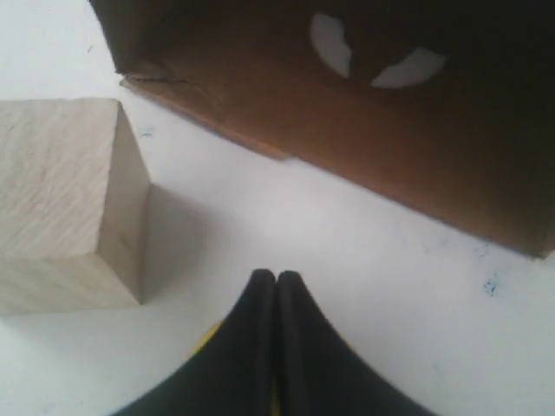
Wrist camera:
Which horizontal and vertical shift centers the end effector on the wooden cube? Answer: 6.8 cm to the left, 2.1 cm up.
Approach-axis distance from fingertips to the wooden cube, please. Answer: 2.6 cm.
